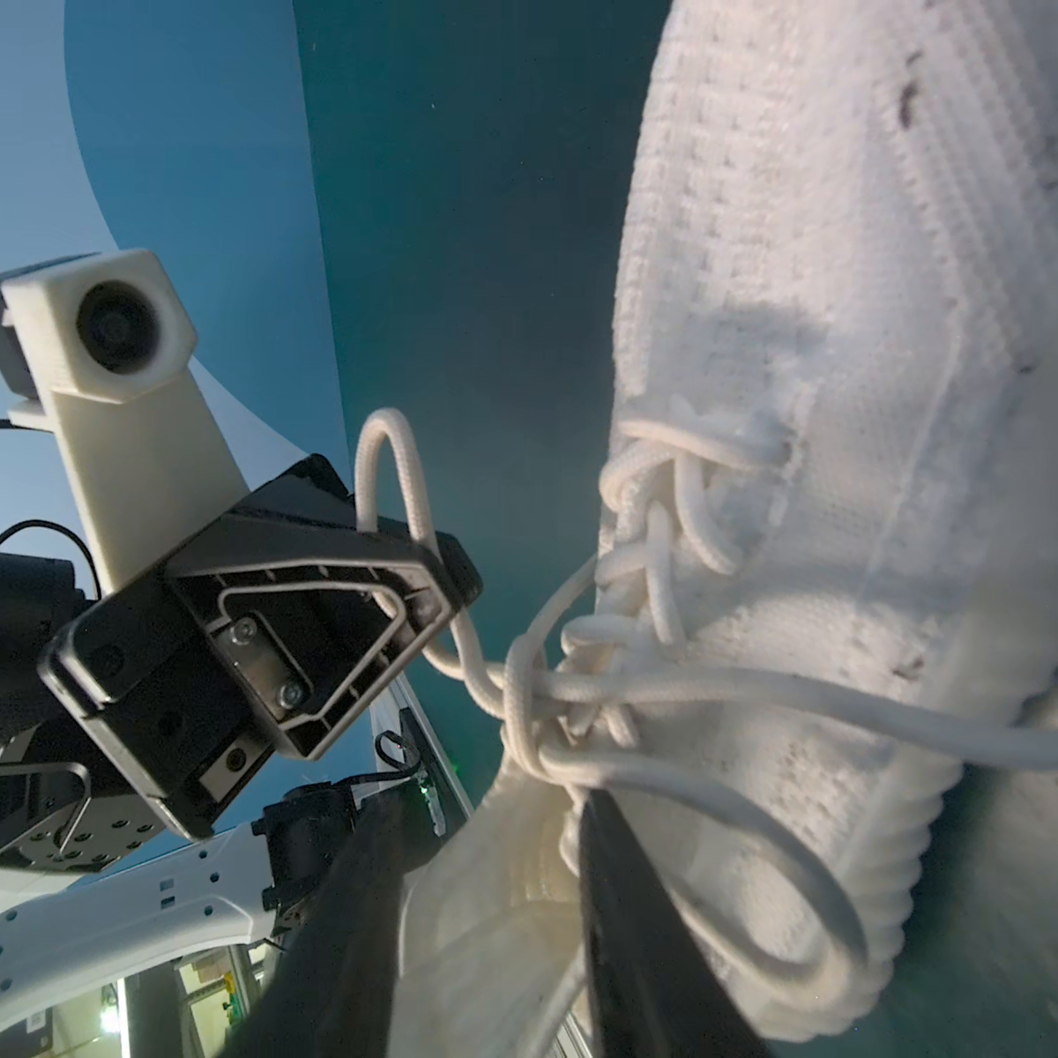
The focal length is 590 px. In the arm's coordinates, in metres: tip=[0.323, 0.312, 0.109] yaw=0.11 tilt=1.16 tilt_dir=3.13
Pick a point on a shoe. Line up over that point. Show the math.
Shoe: pixel (928, 302)
Where the gripper would land: (707, 730)
Gap right in the image ≈ 0.013 m
Gap up in the image ≈ 0.074 m
Image right, in the arm's axes = (cos(yaw), sin(yaw)) = (cos(0.11), sin(0.11)) = (0.994, 0.110)
Image up, in the arm's axes = (-sin(yaw), cos(yaw)) = (-0.110, 0.994)
Move = gap right × image right + gap up × image up = 0.013 × (0.994, 0.110) + 0.074 × (-0.110, 0.994) = (0.005, 0.075) m
Target = tip + move = (0.323, 0.312) + (0.005, 0.075) = (0.328, 0.387) m
Length of the move = √(0.005² + 0.075²) = 0.075 m
Lined up before moving (within 0.02 m)? 0.075 ≥ 0.02, so no
